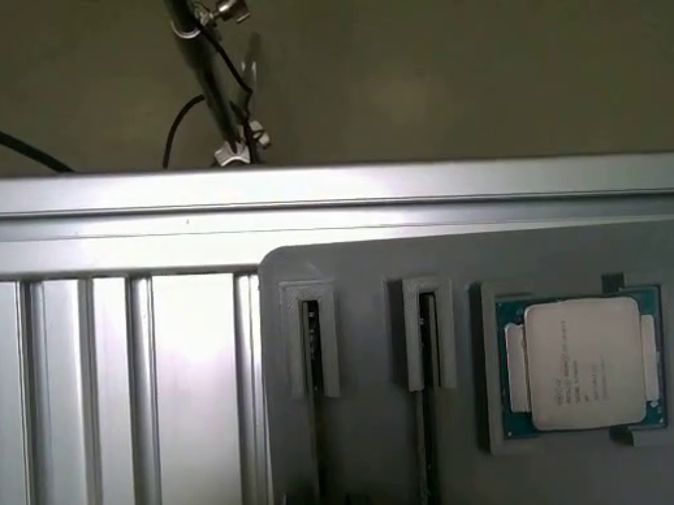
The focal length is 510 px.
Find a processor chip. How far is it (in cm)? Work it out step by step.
Pixel: (587, 383)
Edge pixels: (580, 300), (590, 427)
Size in the image = sqrt((590 - 580)^2 + (427 - 300)^2) = 127 px
Actual size: about 4.1 cm
Depth = focal length * actual size / size in the image = 510 * 4.1 / 127 = 16.5 cm
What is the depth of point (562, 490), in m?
0.18
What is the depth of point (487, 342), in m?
0.17
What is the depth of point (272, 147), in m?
1.02
